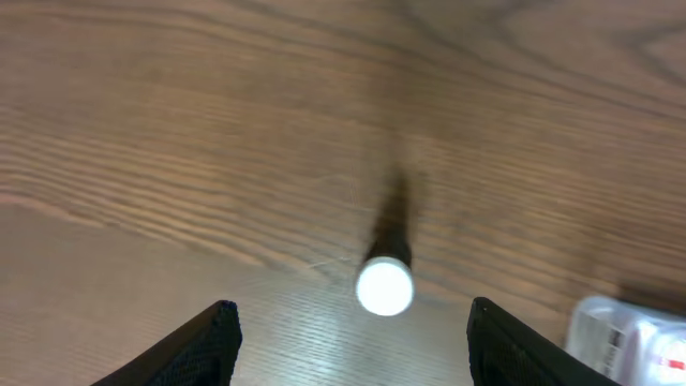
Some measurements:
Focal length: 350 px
Looking at the image, how far left or right of the fingertips is the white cap at <384, 279>?
(A) left by 2.2 cm
(B) right by 2.2 cm
(B) right by 2.2 cm
Report the distance the white cap at <384, 279> lies ahead of the fingertips along the gripper's heading.
(A) 12.8 cm
(B) 7.9 cm
(B) 7.9 cm
